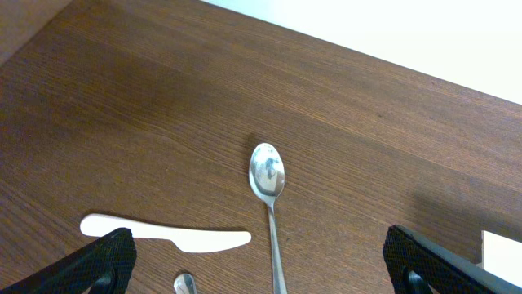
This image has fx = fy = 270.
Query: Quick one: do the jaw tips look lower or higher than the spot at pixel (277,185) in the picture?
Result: lower
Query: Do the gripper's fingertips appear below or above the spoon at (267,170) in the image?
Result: below
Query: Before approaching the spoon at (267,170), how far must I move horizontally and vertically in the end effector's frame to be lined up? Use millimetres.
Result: right 6 and down 80
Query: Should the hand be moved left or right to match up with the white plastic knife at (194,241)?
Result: left
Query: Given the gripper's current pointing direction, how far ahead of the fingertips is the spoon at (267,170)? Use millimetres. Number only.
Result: 184
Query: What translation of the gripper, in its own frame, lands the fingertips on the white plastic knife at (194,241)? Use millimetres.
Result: left 70, down 137 and forward 134
